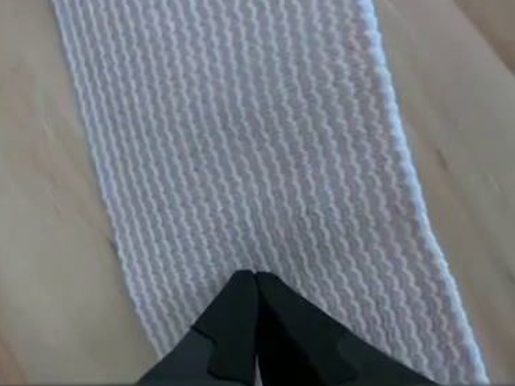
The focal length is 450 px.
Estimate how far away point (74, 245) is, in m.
0.126
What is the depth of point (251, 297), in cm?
9.0
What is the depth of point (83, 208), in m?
0.123
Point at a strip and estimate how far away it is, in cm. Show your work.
Pixel: (235, 145)
Edges: (110, 215), (403, 134)
Apparent size = √((403 − 110)² + (215 − 134)²) = 304 px
Physical size ≈ 7.4 cm
Distance = focal length × physical size ÷ apparent size = 450 × 7.4 ÷ 304 = 11.0 cm
